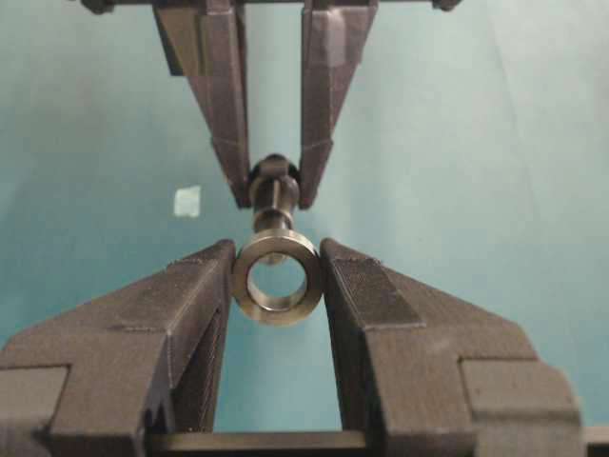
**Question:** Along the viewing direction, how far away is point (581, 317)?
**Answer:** I'd say 11.9 in.

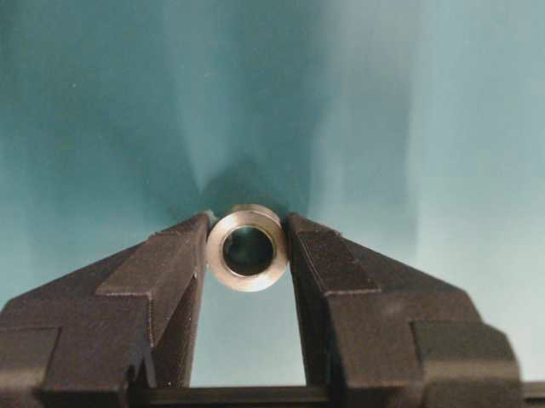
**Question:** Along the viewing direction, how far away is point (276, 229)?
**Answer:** I'd say 6.4 in.

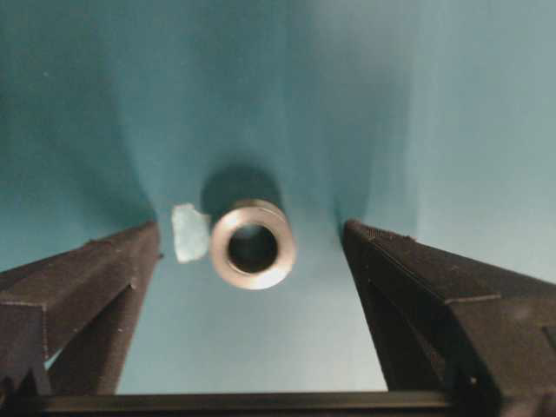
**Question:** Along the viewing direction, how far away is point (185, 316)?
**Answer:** I'd say 6.8 in.

